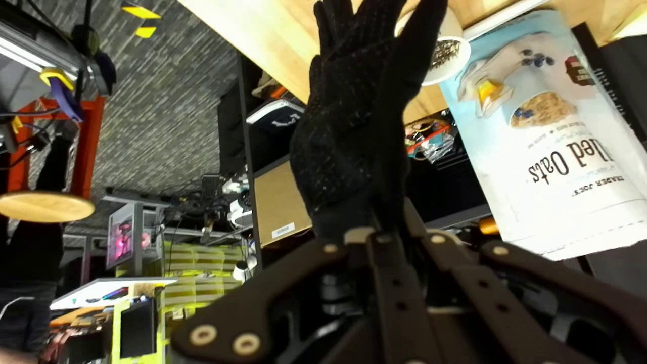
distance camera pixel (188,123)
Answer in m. roughly 2.38m
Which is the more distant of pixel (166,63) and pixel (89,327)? pixel (89,327)
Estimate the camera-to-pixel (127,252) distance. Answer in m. roughly 3.33m
